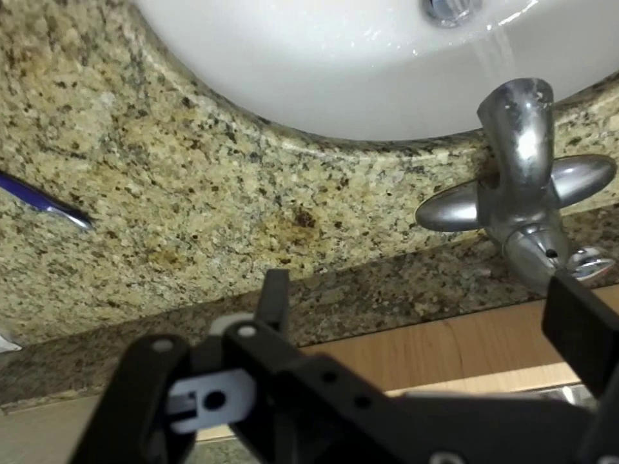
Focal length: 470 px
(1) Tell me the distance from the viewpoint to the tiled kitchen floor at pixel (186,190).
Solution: I don't see a tiled kitchen floor.
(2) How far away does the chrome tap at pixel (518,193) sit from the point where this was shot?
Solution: It's 0.296 m away.
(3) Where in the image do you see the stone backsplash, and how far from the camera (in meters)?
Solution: (386,290), 0.430 m
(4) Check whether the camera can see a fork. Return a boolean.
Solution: False
